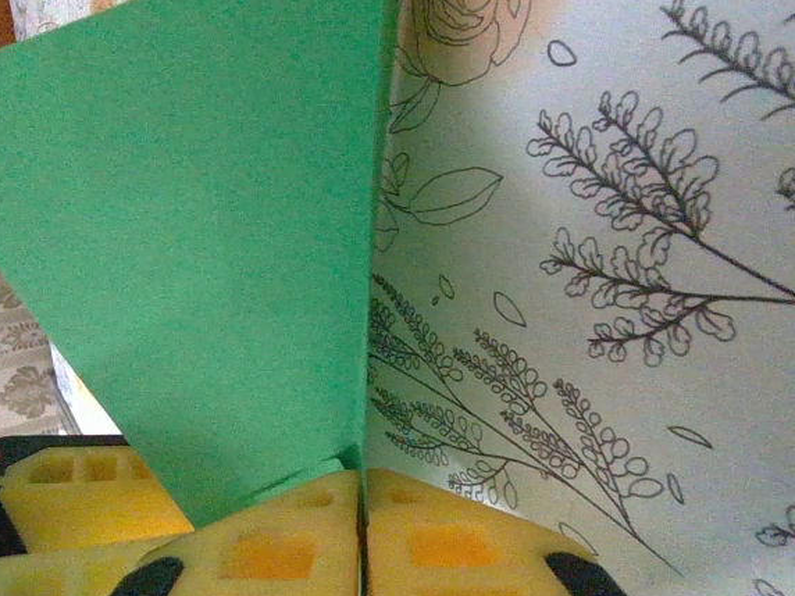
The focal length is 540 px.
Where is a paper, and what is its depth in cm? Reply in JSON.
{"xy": [178, 142], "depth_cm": 7.9}
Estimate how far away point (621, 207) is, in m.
0.068
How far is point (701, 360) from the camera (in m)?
0.064
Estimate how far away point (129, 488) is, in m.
0.136
